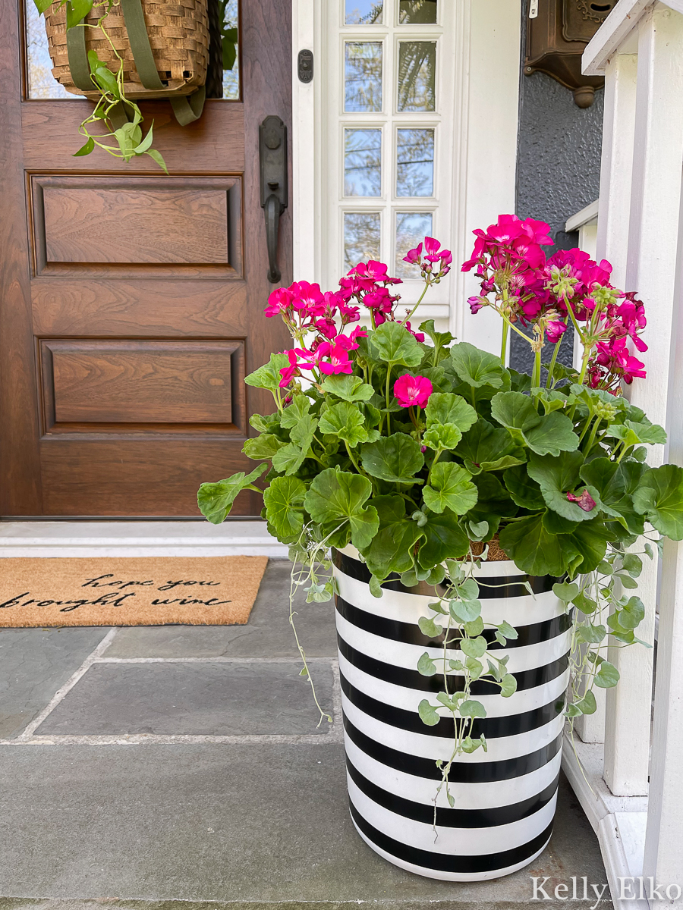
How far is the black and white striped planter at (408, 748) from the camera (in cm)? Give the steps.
Endpoints: (483, 563), (483, 879)
Physical size ~ 34.1 cm
Size in the image = 879 - 563 = 316 px
Focal length ~ 680 px
Distance from the camera = focal length * physical size / size in the image = 680 * 34.1 / 316 = 73.4 cm
